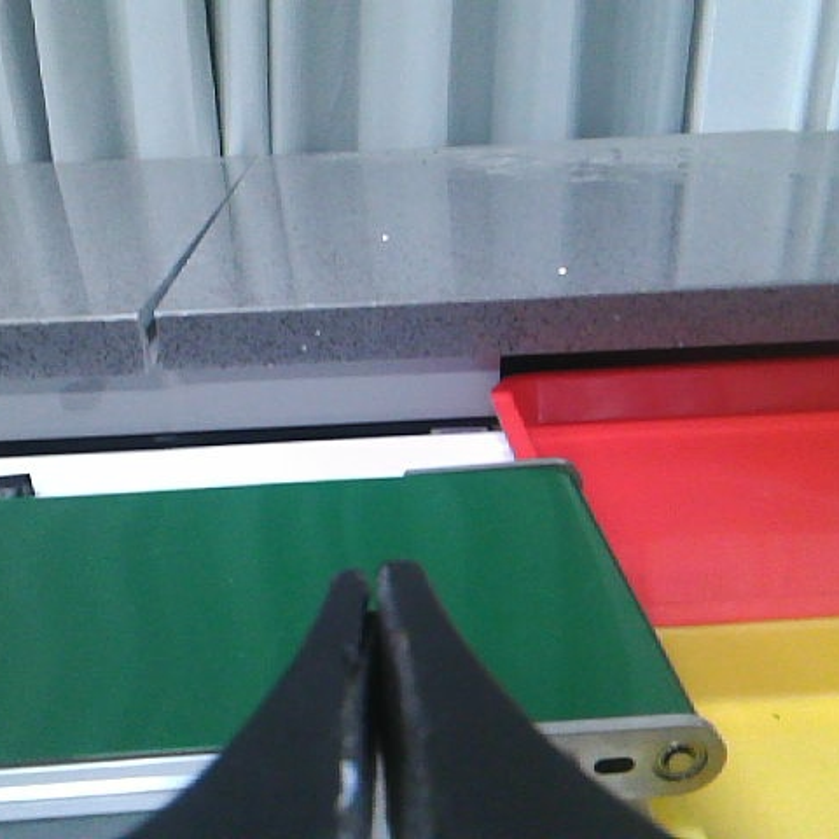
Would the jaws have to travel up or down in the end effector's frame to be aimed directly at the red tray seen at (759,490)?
Shift down.

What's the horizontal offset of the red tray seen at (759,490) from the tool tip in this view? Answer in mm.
About 215 mm to the right.

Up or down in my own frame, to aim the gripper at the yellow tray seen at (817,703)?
You'd move down.

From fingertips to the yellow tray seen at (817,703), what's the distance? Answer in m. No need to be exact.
My estimate: 0.28 m.

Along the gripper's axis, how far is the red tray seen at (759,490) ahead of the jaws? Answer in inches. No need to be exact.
13 in ahead.

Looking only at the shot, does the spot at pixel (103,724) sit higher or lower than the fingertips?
In the shot, the spot at pixel (103,724) appears lower than the fingertips.

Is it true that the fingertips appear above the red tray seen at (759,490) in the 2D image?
No.

